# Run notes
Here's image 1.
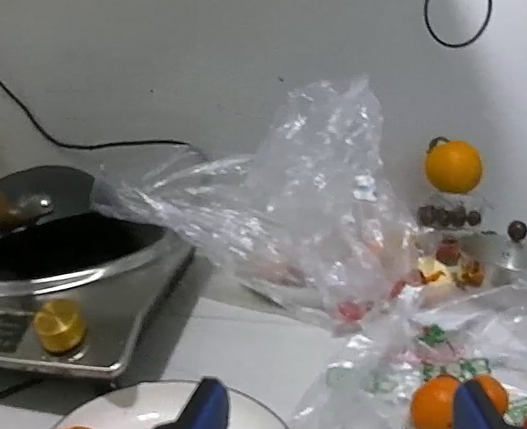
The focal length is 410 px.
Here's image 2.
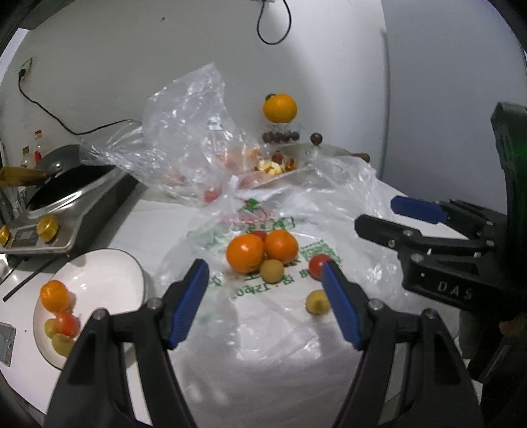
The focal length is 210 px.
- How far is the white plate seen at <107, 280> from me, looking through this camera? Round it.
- 0.20 meters
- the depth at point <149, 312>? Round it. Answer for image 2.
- 0.07 meters
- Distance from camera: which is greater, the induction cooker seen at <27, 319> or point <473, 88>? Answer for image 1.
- point <473, 88>
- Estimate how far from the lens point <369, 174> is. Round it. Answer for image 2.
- 0.26 meters
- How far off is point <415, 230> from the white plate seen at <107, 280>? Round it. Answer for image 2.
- 0.32 meters
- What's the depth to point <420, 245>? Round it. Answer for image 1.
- 0.56 meters
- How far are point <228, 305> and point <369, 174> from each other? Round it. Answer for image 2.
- 0.25 meters
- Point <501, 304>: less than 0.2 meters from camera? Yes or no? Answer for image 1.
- no
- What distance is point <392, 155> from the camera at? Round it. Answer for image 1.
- 0.72 meters
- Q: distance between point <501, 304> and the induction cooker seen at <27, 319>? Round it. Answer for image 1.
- 0.43 meters
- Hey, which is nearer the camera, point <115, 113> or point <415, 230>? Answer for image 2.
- point <415, 230>
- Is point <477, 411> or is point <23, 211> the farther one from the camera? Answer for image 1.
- point <23, 211>
